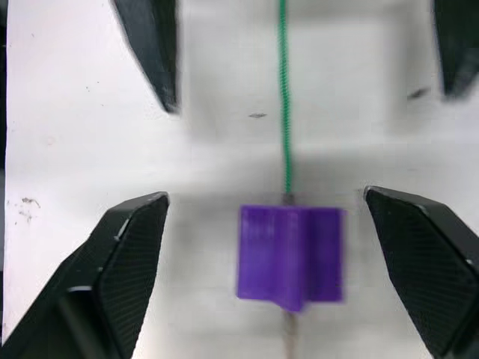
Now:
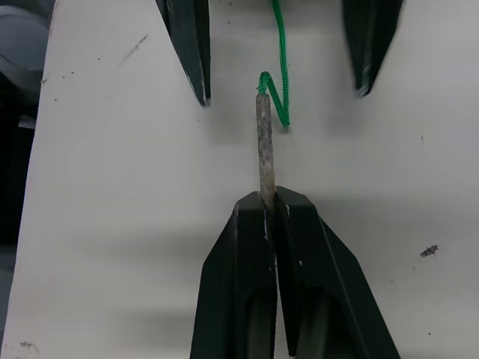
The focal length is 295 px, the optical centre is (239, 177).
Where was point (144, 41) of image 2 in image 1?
out of view
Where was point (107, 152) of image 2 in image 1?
[87, 20]
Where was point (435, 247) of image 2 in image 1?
[423, 92]
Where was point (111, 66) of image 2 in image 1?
out of view
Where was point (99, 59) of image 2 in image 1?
out of view
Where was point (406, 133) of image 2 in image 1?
out of view
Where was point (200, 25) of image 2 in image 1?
on the gripper
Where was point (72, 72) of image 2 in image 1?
out of view
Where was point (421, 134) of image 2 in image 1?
out of view
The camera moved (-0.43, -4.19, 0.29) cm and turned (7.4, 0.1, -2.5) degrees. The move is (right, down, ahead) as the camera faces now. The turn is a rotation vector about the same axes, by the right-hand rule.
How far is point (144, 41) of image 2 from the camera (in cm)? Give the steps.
Match in image 1: out of view, so can't triangulate
Depth by eye ≈ 13.8 cm
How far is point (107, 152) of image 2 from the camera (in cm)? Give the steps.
Match in image 1: (87, 20)
Lens distortion: small
Without the rotation = (87, 20) rotated by (-7.4, -0.1, 2.5) degrees = (101, 60)
Parallax in y = 60 - 152 = -92 px
Pixels from centre = 60 - 177 = -117 px
Depth = (focal length * move down - pixels from centre * move ahead) / parallax = (295 * (-4.19) - (-117) * 0.29) / (-92) = (-1236.05 - (-33.93)) / (-92) = -1202.12 / (-92) = 13.1 cm
